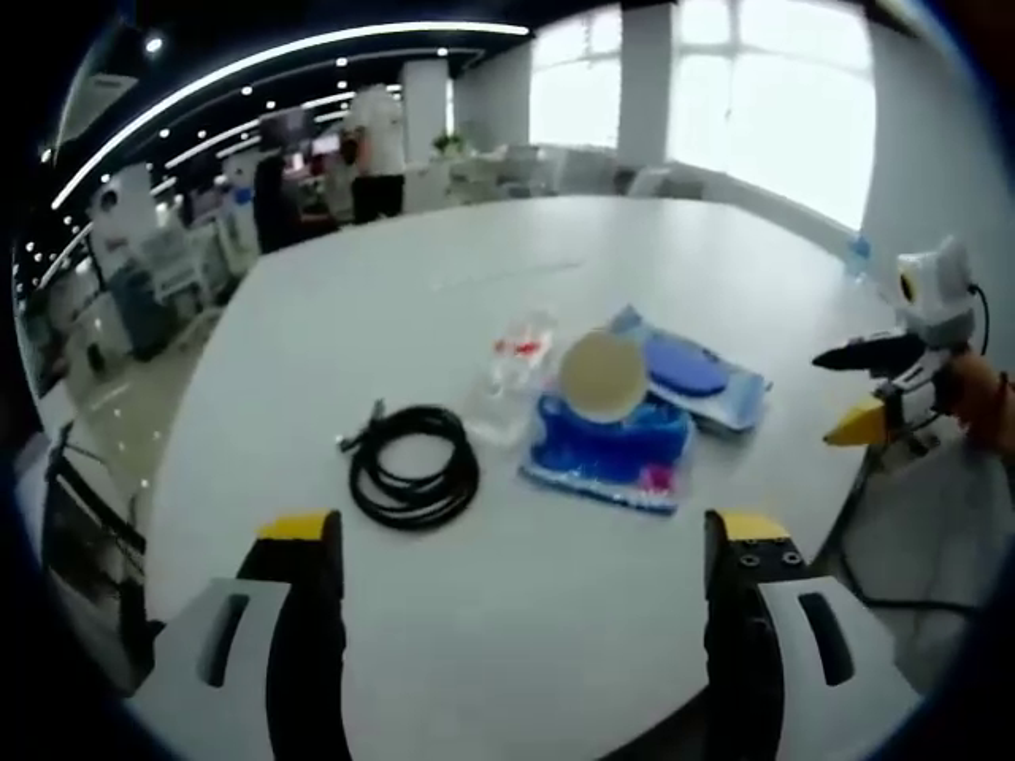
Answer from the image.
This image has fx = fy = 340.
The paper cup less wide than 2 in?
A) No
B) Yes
A)
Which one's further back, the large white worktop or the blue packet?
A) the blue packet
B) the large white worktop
A)
